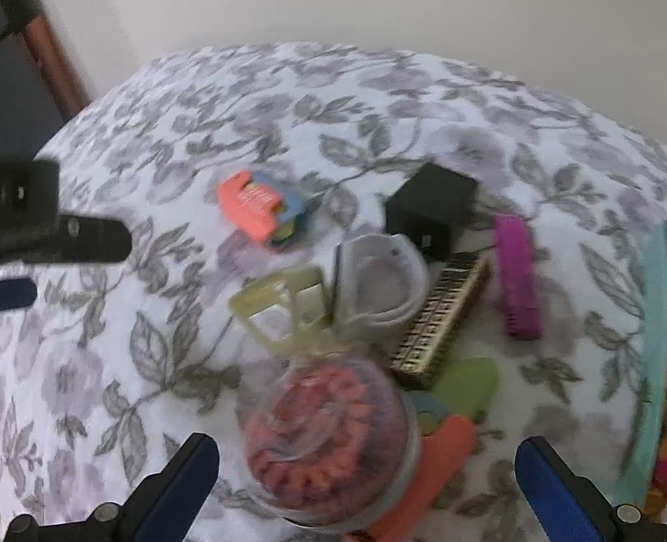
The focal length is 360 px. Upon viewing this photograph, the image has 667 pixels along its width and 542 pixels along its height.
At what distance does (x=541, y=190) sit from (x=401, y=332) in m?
0.156

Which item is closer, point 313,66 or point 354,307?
point 354,307

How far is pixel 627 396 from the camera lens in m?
0.133

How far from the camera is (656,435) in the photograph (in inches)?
3.67

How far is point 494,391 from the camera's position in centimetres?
14.5

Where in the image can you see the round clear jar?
(329, 446)

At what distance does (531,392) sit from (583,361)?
0.037m

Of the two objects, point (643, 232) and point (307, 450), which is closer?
point (307, 450)

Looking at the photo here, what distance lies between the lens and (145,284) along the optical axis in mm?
224

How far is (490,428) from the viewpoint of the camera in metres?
0.140

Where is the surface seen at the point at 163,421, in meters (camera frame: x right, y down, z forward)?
(-0.094, 0.077, 0.166)

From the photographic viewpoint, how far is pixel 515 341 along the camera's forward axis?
6.39 inches

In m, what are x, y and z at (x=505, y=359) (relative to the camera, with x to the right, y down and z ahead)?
(0.085, 0.041, 0.158)

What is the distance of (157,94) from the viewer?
44.2 centimetres

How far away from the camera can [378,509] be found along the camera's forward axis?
10.0cm

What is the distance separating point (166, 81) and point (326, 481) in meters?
0.591

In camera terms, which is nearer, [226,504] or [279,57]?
[226,504]

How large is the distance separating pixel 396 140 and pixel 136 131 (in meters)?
0.325
